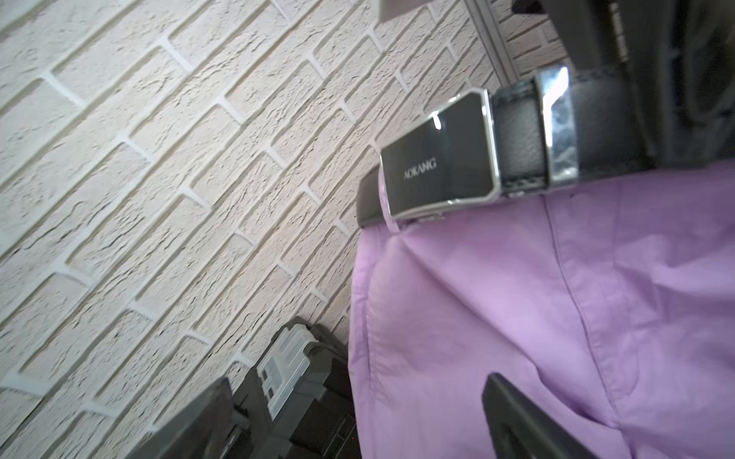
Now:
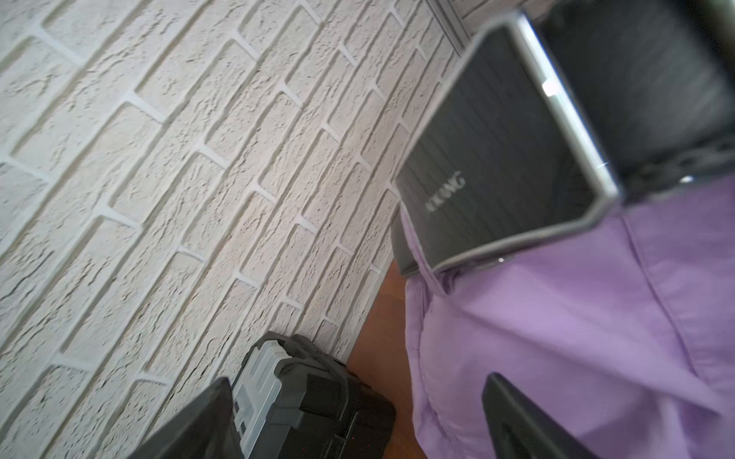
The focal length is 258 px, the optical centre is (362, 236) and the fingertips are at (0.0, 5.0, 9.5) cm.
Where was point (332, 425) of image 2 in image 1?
[346, 407]
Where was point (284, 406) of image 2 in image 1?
[310, 380]
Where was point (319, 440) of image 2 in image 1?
[335, 415]
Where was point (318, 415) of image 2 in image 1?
[337, 394]
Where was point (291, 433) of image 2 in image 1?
[313, 404]
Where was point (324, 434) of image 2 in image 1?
[339, 411]
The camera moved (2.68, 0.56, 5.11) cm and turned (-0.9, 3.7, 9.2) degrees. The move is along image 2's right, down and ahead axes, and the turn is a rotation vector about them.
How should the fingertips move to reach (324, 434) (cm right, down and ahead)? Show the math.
Match in image 1: (339, 411)
Lens distortion: small
With the camera's turn undone = (339, 411) rotated by (0.9, -3.7, -9.2) degrees = (350, 409)
Parallax in x = 350 - 324 = 26 px
Pixels from centre = 350 - 362 = -12 px
Depth = (focal length * move right - pixels from centre * move ahead) / parallax = (258 * 2.68 - (-12) * 5.11) / 26 = (691.44 - (-61.32)) / 26 = 752.76 / 26 = 29.0 cm
Right of the camera ~ -4.2 cm
Down from the camera ~ 20.8 cm
From the fingertips = (right, down, depth) - fingertips = (-4.2, 20.8, 29.0) - (0.0, 5.0, 9.5) = (-4.2, 15.8, 19.5) cm
Between the fingers? no
